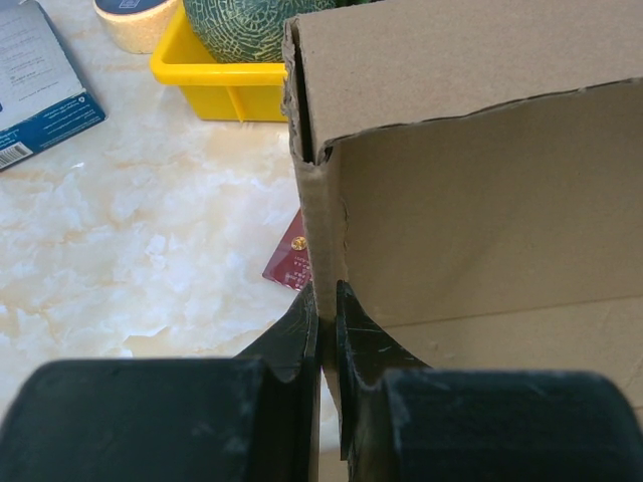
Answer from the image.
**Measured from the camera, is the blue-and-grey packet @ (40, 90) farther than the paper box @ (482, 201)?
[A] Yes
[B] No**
A

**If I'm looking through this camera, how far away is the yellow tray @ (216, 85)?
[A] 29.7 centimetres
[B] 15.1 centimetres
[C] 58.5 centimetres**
A

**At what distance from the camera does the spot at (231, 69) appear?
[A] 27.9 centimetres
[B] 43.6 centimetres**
A

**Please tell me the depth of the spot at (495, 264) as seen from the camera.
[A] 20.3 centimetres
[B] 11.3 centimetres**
A

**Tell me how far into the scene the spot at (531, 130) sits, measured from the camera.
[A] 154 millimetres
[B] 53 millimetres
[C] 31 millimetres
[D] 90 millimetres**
A

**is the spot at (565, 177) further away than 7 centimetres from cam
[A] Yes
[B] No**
A

